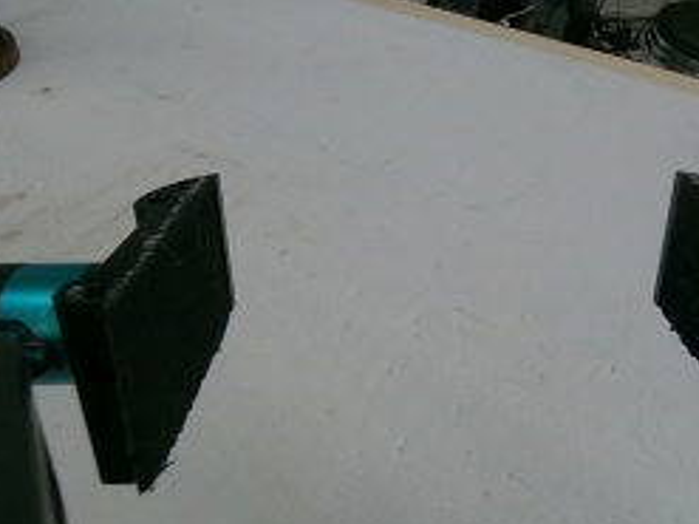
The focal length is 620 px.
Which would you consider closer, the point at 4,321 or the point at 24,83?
the point at 4,321

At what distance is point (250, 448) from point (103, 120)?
0.245m

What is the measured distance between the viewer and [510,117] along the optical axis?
1.225ft

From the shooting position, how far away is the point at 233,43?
17.83 inches

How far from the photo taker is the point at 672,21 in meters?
1.032

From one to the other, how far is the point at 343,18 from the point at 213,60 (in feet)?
0.392

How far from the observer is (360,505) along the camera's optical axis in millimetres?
198

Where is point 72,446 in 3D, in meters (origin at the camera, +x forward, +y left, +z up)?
(0.217, 0.093, -0.062)

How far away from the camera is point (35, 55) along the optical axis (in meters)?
0.438

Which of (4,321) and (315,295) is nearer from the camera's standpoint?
(4,321)

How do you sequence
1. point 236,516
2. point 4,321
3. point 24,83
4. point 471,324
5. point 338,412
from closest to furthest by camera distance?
1. point 4,321
2. point 236,516
3. point 338,412
4. point 471,324
5. point 24,83

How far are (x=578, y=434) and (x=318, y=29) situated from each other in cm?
36.9

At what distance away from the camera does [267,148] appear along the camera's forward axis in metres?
0.349

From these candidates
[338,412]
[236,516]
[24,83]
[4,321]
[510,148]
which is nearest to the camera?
[4,321]

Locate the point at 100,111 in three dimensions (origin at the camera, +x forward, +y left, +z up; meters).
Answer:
(0.381, 0.150, 0.091)

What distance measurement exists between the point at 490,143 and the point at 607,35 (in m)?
1.829

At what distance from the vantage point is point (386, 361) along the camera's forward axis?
23.9cm

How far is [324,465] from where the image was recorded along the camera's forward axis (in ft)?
0.684

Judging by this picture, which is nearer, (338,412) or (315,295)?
(338,412)

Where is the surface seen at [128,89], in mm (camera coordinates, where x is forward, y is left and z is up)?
(402, 140, 111)

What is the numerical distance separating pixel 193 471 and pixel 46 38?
381mm

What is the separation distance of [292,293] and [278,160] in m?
0.102

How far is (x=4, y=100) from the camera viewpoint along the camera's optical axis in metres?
0.391
